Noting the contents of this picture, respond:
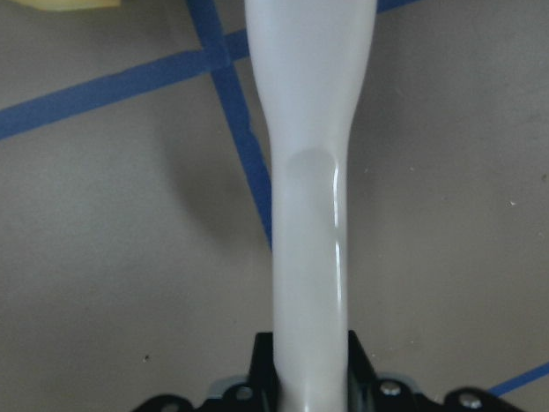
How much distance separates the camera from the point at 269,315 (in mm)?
202

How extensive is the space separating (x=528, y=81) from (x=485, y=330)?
138 mm

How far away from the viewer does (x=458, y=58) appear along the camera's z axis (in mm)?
179

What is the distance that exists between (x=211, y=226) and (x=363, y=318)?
0.096m

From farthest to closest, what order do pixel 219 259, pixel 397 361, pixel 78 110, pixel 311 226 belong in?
pixel 397 361 → pixel 219 259 → pixel 78 110 → pixel 311 226

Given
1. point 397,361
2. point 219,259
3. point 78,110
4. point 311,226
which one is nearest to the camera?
point 311,226

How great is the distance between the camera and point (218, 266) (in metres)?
0.188

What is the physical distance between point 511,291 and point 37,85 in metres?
0.253

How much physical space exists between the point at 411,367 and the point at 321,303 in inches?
5.51

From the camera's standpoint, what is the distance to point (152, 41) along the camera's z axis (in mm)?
152

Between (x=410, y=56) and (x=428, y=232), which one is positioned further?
(x=428, y=232)

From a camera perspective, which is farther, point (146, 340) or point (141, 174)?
point (146, 340)

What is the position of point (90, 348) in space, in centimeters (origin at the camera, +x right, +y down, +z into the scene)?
(-8.5, 6.6, 18.8)

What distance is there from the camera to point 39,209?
16.3 cm

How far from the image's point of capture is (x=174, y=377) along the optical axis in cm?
20.3

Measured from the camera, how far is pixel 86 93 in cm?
15.3

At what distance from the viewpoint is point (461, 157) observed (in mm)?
196

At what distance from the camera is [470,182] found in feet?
0.661

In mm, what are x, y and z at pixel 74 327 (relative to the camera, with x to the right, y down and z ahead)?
(-90, 55, 183)

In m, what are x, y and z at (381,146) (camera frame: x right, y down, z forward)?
(0.048, -0.027, 0.185)

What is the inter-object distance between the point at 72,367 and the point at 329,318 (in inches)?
5.26

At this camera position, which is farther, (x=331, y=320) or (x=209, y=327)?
(x=209, y=327)

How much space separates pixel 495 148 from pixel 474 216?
0.035 metres
